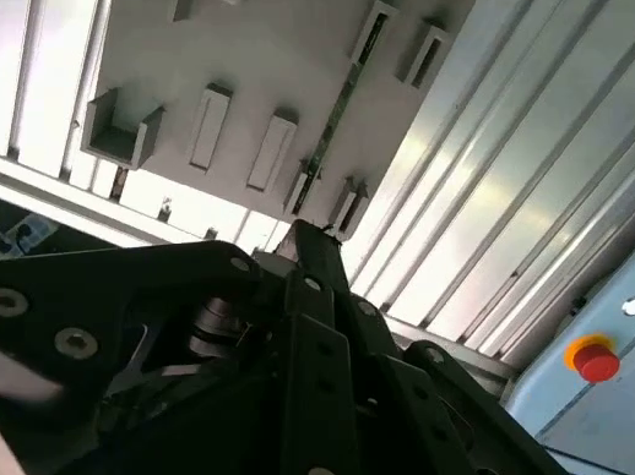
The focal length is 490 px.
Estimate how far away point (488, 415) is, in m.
0.106
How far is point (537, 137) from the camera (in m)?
0.337
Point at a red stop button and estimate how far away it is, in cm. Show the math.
Pixel: (596, 362)
Opposite edges: (581, 348), (611, 378)
Size in the image = √((611 − 581)² + (378 − 348)²) = 42 px
Real size ≈ 3.1 cm
Distance from the camera = focal length × real size ÷ size in the image = 490 × 3.1 ÷ 42 = 36.2 cm
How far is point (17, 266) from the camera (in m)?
0.079
